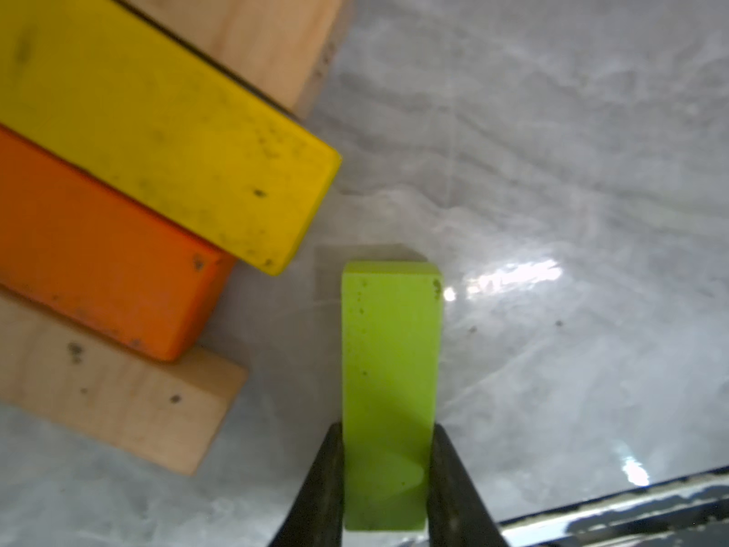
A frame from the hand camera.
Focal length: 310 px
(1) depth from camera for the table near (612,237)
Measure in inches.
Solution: 3.3 inches
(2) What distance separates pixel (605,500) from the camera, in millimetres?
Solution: 107 millimetres
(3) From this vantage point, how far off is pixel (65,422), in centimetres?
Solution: 8.0 centimetres
